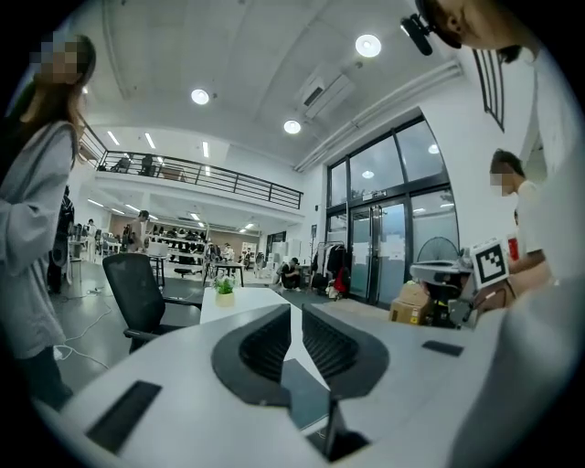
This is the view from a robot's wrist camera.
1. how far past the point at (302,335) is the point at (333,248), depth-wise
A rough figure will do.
Roughly 2.9 m.
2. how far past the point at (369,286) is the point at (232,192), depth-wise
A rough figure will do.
Roughly 1.2 m.
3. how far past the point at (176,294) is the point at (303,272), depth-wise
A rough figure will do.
Roughly 2.2 m.
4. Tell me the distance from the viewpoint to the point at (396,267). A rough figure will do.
Roughly 2.5 m.
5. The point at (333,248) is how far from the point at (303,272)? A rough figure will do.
Roughly 1.4 m.
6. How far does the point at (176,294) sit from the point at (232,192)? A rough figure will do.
Roughly 3.3 m.
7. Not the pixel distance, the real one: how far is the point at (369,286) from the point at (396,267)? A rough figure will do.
Roughly 0.8 m.
